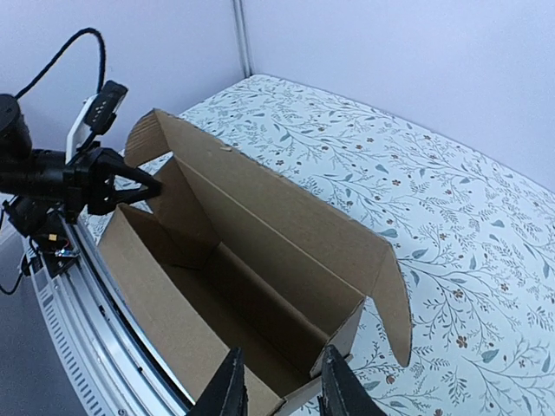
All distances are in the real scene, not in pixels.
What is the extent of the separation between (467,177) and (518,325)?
0.322 meters

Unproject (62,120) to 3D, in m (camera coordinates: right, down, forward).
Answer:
(-0.533, -0.213, 0.571)

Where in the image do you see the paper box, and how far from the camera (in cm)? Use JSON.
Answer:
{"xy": [261, 225], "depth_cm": 26.6}

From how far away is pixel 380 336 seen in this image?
348 millimetres

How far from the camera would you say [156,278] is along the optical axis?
0.231 metres

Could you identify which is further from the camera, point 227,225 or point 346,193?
point 346,193

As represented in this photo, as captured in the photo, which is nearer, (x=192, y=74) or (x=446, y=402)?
(x=446, y=402)

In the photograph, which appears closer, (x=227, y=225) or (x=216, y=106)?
(x=227, y=225)

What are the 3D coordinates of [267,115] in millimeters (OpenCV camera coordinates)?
(-29, -233, 736)

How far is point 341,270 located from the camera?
20.6 centimetres

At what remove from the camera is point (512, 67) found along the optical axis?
1.360 ft

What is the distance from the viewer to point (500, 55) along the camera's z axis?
0.419m

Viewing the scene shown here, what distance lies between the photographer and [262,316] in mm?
378

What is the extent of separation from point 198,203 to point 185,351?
0.206 m

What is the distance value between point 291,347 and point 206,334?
192mm

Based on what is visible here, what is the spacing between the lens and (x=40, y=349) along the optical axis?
0.342 metres

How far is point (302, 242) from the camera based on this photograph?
0.739 ft

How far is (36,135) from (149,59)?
35.9 cm
